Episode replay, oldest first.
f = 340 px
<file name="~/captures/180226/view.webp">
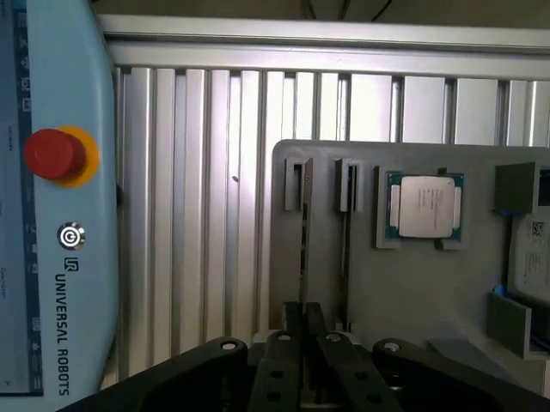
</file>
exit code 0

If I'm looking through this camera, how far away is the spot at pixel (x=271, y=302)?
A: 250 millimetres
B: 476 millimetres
A
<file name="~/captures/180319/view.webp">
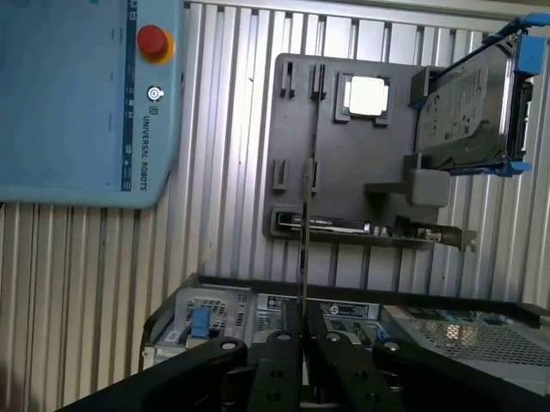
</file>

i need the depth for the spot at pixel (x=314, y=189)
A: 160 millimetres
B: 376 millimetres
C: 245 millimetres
B
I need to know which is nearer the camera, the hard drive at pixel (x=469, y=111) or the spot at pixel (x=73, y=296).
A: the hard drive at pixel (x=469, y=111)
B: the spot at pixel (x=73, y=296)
A
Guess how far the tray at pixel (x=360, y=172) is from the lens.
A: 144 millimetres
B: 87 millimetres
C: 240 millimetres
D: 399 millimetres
D
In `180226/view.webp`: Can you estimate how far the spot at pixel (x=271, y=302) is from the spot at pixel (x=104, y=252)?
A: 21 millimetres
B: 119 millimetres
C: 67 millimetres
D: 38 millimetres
B
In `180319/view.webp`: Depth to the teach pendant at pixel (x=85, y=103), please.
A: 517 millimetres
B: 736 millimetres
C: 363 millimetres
C
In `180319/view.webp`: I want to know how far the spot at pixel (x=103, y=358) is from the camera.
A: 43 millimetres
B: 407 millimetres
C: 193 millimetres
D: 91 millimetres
B
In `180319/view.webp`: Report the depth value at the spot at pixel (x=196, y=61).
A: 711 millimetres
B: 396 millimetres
B
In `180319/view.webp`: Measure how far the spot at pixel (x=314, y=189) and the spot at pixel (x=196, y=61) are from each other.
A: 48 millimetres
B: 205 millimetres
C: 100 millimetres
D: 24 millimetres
B
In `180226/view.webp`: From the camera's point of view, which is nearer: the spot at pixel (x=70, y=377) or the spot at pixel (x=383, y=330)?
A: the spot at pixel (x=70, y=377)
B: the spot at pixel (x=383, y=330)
A
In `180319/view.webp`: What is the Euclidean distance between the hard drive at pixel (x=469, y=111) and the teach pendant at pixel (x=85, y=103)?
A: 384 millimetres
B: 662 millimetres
A
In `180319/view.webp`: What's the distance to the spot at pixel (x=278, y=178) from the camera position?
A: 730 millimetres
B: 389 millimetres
B
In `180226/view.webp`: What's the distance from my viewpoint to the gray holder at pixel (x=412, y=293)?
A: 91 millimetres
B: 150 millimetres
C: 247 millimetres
C
